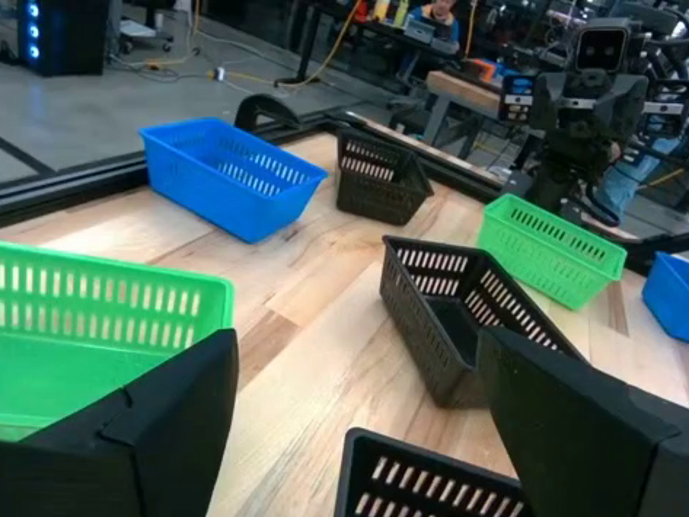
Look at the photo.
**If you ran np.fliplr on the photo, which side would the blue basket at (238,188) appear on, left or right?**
right

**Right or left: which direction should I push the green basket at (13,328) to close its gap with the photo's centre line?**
right

